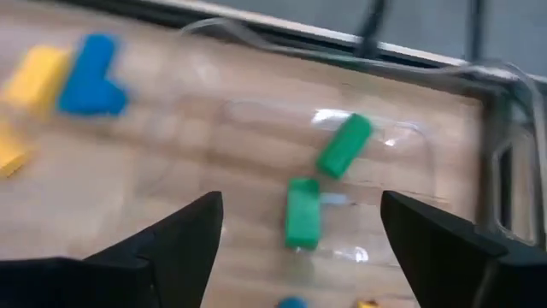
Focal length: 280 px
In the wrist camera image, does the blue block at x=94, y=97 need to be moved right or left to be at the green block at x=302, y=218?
right

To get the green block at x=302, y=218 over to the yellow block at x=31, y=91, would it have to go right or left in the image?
left

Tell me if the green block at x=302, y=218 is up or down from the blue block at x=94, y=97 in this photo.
down

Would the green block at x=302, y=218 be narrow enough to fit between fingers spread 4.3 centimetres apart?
yes

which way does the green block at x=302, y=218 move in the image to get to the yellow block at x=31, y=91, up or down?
up

